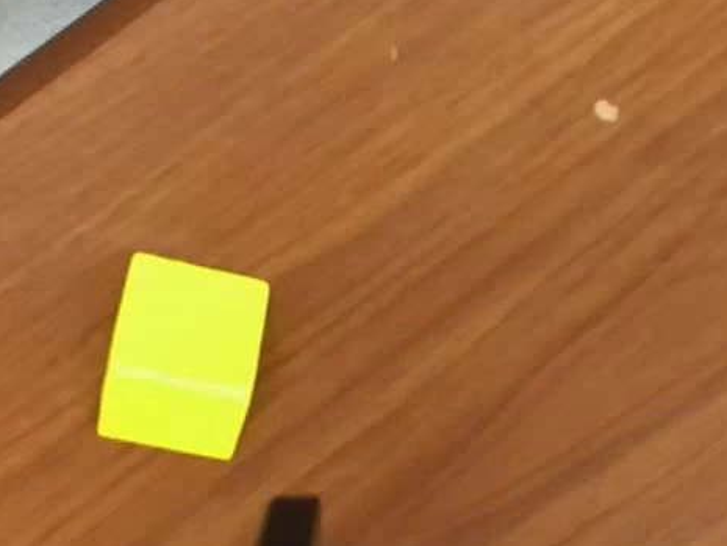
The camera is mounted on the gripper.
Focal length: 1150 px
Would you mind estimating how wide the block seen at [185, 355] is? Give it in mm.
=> approx. 31 mm
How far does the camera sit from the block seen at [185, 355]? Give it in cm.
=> approx. 24.2 cm
